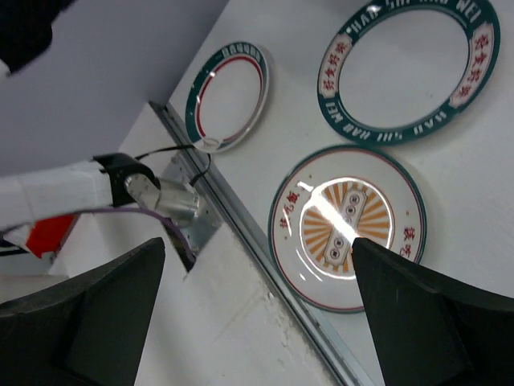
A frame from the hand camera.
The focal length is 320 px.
<question>Assuming x increases rightward, does the teal-lettered plate @ [409, 67] have a smaller x-coordinate than the image's centre pixel?</question>
<answer>no</answer>
<question>Suppose I mirror this picture across its horizontal axis. Would the teal-lettered plate @ [409, 67] then appear on the left or right?</question>
<answer>right</answer>
<question>Would the orange-centred plate @ [346, 224] be cut away before the middle if you cropped the photo bit by bit from its right side?</question>
<answer>yes</answer>
<question>If this photo were flipped left to right, which half would the part of the orange-centred plate @ [346, 224] appear in, right or left?</question>
<answer>left</answer>
